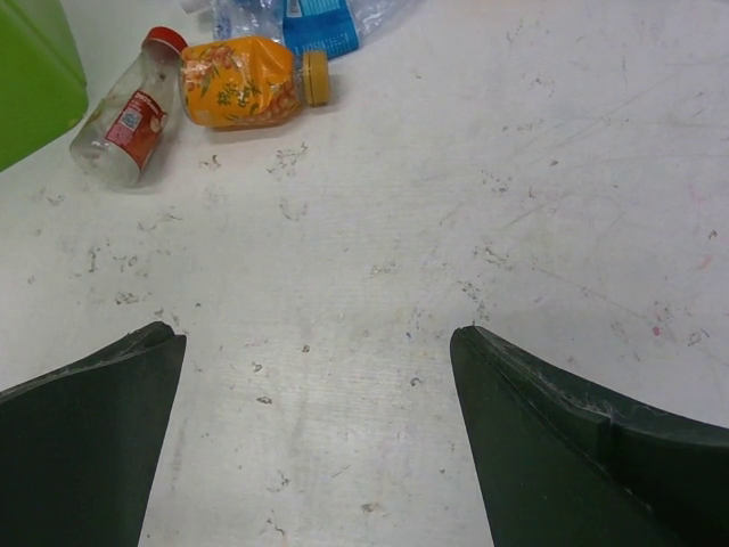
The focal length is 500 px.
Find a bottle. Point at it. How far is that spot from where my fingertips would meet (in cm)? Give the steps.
Where the fingertips would meet: pixel (314, 333), depth ≈ 14.9 cm
Bottle: pixel (117, 137), depth ≈ 38.6 cm
Forward = object depth - fingertip depth = 38.6 - 14.9 = 23.7 cm
Right of the fingertips ≈ -15.9 cm
Down from the fingertips ≈ -12.4 cm
Straight-line distance = √(forward² + right² + down²) = √(23.7² + (-15.9)² + (-12.4)²) = 31.1 cm
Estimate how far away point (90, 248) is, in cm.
42.2
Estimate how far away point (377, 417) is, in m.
0.318
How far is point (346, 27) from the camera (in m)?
0.421
